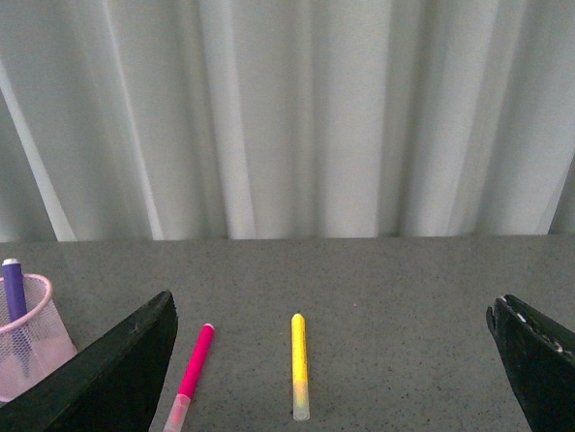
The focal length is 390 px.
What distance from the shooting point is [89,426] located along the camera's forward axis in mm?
67

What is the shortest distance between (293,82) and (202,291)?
320mm

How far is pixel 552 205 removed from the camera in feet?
1.969

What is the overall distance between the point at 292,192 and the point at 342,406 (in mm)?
354

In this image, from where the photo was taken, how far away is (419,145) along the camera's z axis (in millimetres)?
596

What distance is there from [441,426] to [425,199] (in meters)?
0.359

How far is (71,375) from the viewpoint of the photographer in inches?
2.73

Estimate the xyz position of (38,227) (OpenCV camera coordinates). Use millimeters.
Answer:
(-446, 20, 695)

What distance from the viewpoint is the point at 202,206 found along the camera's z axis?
0.669m

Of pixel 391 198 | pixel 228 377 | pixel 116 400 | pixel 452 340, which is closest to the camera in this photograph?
pixel 116 400

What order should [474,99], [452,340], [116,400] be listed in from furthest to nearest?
[474,99] → [452,340] → [116,400]

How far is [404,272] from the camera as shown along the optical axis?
0.550 m

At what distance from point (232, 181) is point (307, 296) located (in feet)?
0.703

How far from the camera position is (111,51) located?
1.628ft

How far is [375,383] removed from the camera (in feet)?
1.283

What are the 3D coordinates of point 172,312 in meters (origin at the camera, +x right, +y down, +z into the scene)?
(-0.030, 0.025, 0.100)

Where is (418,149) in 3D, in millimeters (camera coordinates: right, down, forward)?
(206, -104, 601)

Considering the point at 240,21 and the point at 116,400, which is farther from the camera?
the point at 240,21

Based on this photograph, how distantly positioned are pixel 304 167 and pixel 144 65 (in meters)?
0.272

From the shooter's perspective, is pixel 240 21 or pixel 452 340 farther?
pixel 240 21

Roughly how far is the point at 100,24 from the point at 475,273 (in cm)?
60.3

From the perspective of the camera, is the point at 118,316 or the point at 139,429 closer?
the point at 139,429

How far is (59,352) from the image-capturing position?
39.7 cm
